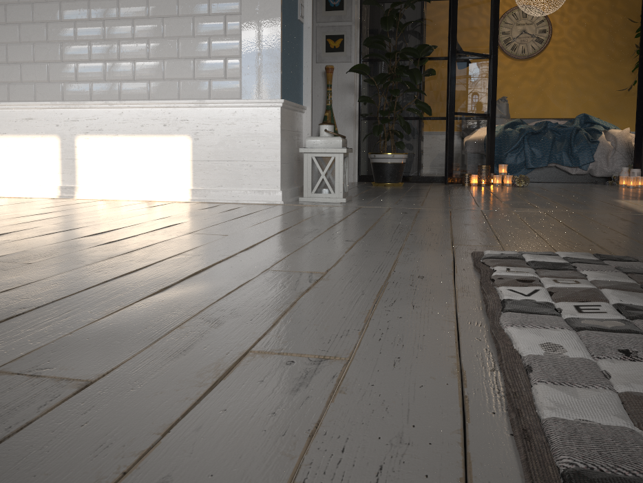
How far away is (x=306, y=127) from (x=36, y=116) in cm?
170

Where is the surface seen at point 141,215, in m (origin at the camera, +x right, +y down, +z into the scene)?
(-0.84, -0.12, 2.84)

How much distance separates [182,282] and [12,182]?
2.95m

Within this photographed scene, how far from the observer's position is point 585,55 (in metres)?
8.02

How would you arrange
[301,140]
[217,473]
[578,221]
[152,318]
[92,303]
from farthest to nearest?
1. [301,140]
2. [578,221]
3. [92,303]
4. [152,318]
5. [217,473]

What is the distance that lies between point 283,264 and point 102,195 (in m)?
2.43

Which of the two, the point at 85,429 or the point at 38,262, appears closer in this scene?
the point at 85,429

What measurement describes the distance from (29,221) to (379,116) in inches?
162

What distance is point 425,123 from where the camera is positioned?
5.98m

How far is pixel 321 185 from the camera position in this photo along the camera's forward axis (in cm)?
368

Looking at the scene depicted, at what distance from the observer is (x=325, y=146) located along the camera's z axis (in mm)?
3623

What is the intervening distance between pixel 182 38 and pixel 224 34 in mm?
257

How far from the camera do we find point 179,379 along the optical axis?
0.82 meters

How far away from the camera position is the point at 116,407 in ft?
2.40

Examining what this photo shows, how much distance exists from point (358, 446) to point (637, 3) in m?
8.88

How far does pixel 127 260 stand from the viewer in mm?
1675

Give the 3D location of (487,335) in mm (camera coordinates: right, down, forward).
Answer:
(279, 156, 1036)

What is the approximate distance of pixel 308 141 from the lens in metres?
3.64

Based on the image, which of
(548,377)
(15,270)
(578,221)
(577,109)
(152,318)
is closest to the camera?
(548,377)

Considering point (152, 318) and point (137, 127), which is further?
point (137, 127)

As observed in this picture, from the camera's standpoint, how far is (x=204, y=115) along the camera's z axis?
352 centimetres

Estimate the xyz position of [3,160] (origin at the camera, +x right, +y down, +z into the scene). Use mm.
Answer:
(-2023, -513, 3832)

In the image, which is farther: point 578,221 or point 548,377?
point 578,221
